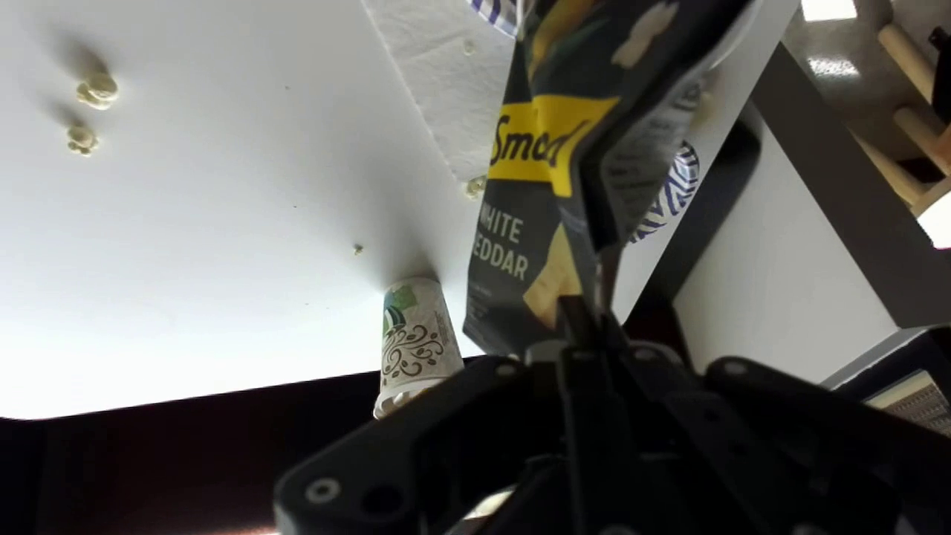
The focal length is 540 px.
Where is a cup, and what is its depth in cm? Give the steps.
Position in the image: (420, 361)
Edges: (381, 346), (460, 354)
Apparent size = √((460 − 381)² + (354 − 346)²) = 79 px
Actual size ≈ 7.3 cm
Depth = focal length × actual size ÷ apparent size = 540 × 7.3 ÷ 79 = 49.9 cm
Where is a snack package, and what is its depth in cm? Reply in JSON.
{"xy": [615, 56], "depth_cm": 13.5}
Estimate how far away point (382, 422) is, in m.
0.103
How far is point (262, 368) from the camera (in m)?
0.647
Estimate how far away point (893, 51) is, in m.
1.281
